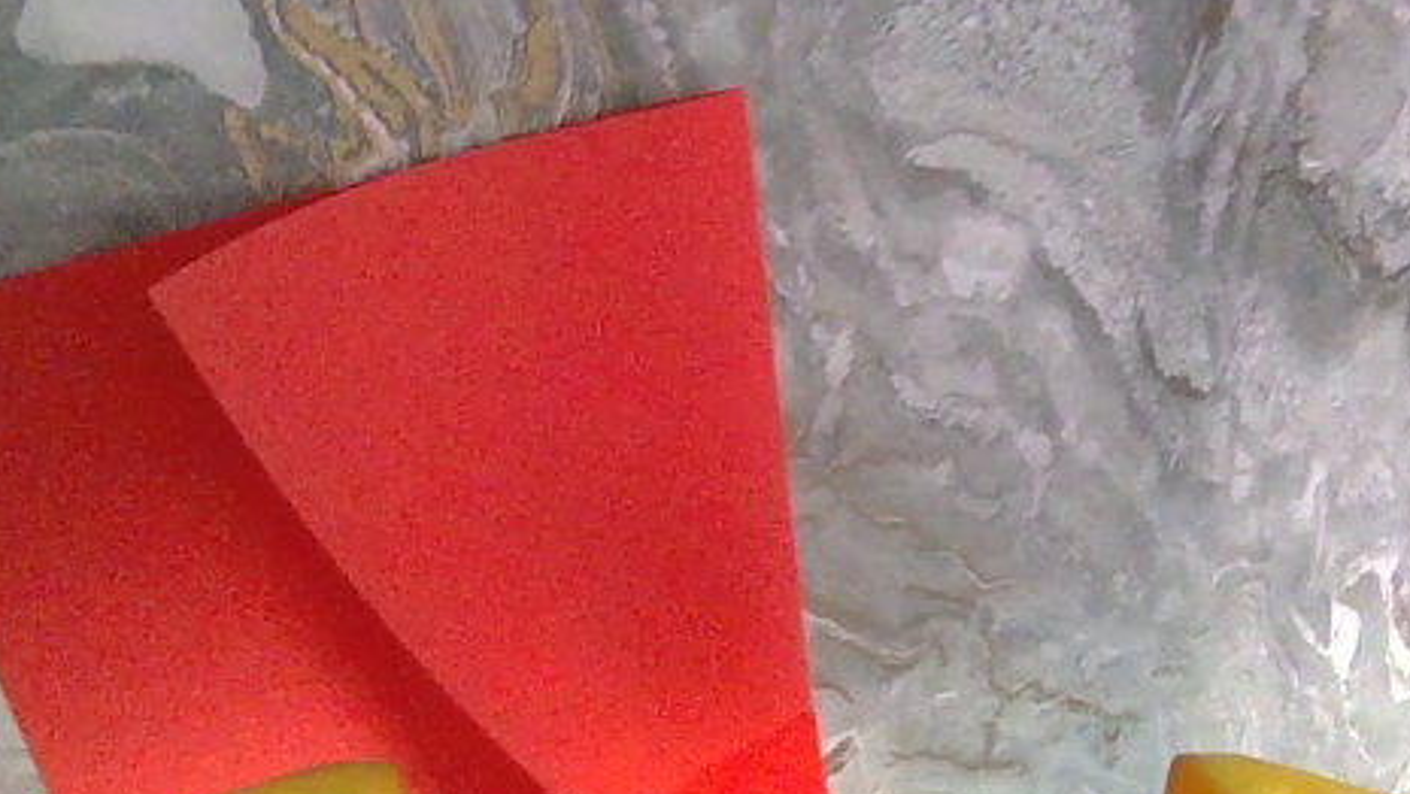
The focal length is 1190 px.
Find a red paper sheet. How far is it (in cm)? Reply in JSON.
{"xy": [395, 468], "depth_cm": 13.4}
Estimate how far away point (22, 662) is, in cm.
11.2
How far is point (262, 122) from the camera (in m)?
0.118
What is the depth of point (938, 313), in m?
0.197
